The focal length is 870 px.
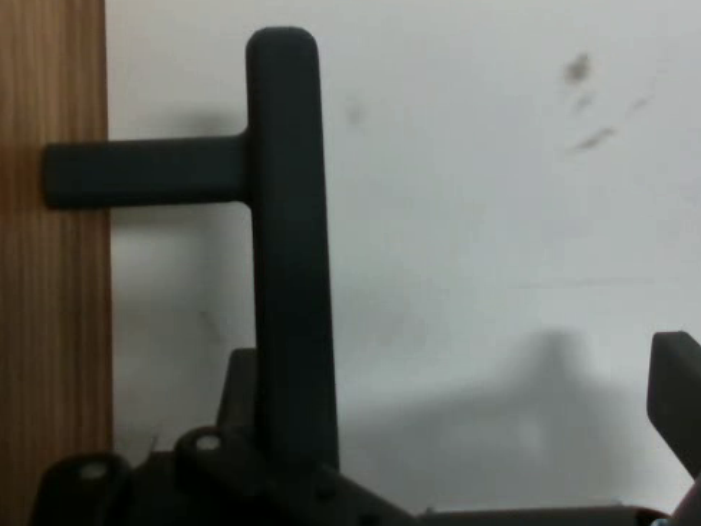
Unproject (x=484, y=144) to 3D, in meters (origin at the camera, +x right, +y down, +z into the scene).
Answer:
(0.035, -0.031, 0.229)

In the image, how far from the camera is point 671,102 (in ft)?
0.76

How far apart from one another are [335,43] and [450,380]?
3.71 inches

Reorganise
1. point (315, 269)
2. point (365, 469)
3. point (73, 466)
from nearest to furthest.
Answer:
point (73, 466), point (315, 269), point (365, 469)

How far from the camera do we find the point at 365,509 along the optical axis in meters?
0.11

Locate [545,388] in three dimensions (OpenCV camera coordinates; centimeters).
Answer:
(4.9, 3.1, 22.0)

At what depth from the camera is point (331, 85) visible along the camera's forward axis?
0.762ft

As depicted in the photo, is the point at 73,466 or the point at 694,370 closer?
the point at 73,466

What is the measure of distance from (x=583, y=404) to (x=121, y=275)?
12.2cm

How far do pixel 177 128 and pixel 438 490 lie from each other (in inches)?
4.56

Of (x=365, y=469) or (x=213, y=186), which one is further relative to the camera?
(x=365, y=469)

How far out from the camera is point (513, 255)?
0.739ft

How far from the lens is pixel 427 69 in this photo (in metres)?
0.23

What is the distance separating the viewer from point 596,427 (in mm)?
219

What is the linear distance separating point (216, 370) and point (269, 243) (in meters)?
0.08

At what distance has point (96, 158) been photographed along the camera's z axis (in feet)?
0.55

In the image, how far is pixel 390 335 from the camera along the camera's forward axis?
223 millimetres

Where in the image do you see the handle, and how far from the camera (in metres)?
(283, 239), 0.155 metres
